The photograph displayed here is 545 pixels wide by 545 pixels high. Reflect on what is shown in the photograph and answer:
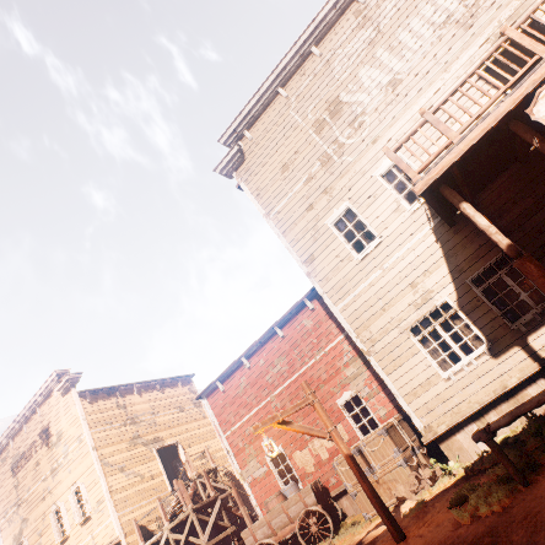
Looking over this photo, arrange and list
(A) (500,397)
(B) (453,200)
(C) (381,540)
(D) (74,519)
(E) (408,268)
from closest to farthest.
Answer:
(B) (453,200)
(C) (381,540)
(A) (500,397)
(E) (408,268)
(D) (74,519)

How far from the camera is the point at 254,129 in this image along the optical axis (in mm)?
14263

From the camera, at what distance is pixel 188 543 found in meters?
17.9

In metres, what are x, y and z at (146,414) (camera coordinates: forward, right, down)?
(22.48, -7.07, 7.95)

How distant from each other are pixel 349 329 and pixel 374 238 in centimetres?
289

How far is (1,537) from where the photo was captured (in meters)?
22.7

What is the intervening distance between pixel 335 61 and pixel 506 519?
41.4 feet

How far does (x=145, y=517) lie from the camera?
18.6 metres

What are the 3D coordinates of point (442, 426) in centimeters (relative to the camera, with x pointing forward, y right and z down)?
(972, 420, 377)

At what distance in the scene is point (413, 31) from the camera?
11.3 m

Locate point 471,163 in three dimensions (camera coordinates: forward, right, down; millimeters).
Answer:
(8180, 4223, -2310)

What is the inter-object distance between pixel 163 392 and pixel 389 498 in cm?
1663

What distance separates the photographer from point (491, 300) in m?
9.62

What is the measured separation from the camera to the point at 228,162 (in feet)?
47.6

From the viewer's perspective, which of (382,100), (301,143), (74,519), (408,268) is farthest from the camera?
(74,519)

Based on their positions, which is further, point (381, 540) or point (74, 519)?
point (74, 519)

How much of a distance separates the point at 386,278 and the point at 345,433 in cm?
648

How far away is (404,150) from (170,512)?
61.5ft

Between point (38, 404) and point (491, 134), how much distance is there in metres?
24.4

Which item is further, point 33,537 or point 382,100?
point 33,537

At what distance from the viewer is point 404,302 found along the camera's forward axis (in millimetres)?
10617

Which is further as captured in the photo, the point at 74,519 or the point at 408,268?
the point at 74,519

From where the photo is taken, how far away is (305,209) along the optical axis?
12685mm
